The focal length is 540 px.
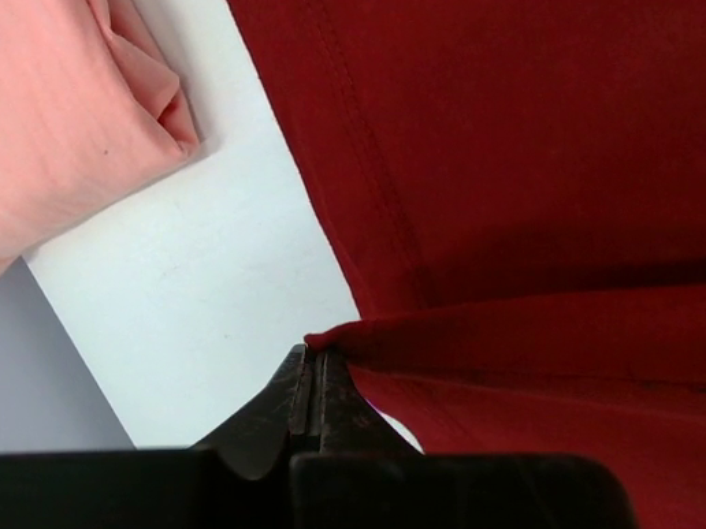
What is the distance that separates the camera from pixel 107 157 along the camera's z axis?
0.633 feet

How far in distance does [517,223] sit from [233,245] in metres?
0.12

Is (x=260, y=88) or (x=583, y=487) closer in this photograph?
(x=583, y=487)

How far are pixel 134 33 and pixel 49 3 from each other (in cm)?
2.6

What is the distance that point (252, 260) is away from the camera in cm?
21.6

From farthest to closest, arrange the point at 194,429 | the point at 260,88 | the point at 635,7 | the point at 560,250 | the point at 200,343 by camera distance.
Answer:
the point at 194,429, the point at 200,343, the point at 260,88, the point at 560,250, the point at 635,7

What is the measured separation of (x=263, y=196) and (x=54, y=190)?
8.9cm

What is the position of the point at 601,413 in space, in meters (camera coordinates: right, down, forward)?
(0.068, 0.041, 0.145)

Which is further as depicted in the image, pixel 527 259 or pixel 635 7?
pixel 527 259

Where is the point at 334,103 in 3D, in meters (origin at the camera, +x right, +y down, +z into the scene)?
(-0.006, -0.048, 0.163)

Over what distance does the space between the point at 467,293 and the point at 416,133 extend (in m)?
0.05

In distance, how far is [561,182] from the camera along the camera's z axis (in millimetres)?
135

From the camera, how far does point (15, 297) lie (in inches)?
13.79

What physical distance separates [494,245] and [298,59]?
0.08m

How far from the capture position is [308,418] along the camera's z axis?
9.1 centimetres

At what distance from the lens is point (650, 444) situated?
0.14m

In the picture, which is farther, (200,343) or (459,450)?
(200,343)

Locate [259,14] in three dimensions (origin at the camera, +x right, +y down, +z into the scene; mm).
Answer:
(-29, -76, 167)

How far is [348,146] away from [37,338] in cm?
29.8

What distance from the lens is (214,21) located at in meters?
0.18

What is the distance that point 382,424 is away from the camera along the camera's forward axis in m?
0.09

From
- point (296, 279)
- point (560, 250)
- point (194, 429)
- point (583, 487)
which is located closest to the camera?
point (583, 487)

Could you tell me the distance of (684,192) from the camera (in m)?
0.12
